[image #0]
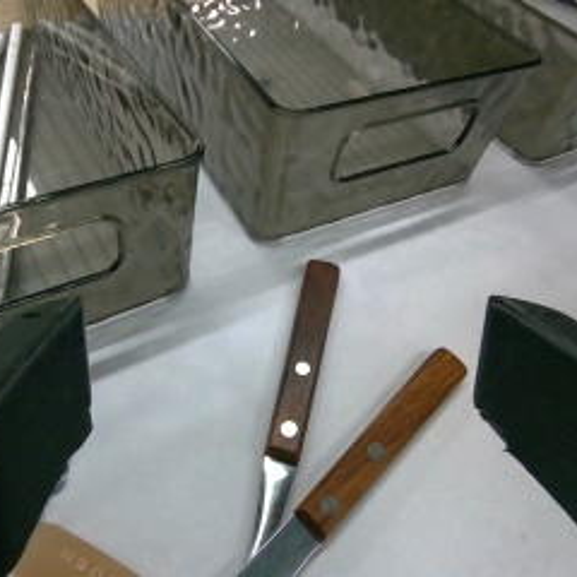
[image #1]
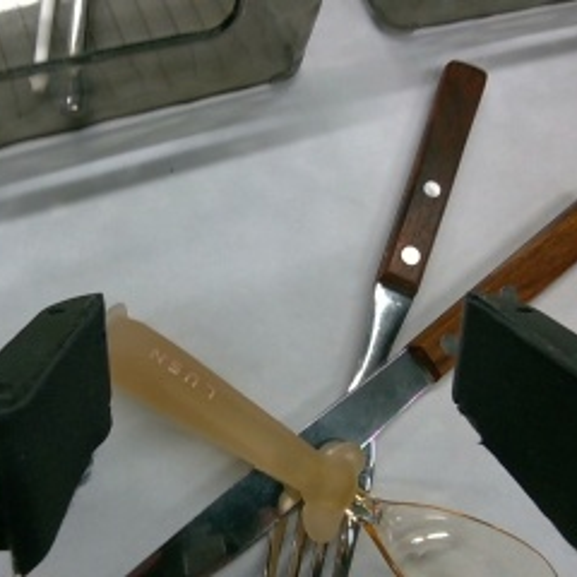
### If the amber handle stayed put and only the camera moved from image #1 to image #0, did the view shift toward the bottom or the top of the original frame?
the top

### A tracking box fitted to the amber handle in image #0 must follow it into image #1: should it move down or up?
up

